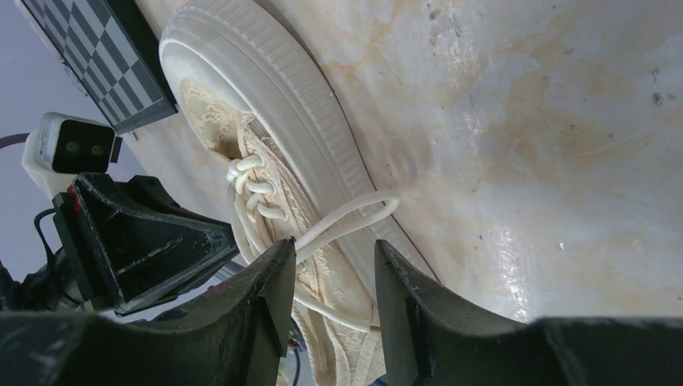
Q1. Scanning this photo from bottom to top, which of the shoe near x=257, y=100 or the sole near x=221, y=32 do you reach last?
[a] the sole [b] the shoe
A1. a

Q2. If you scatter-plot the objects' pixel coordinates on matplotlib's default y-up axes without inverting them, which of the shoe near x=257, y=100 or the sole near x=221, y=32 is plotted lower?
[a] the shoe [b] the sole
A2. b

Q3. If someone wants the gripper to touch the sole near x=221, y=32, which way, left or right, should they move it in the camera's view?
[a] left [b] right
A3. a

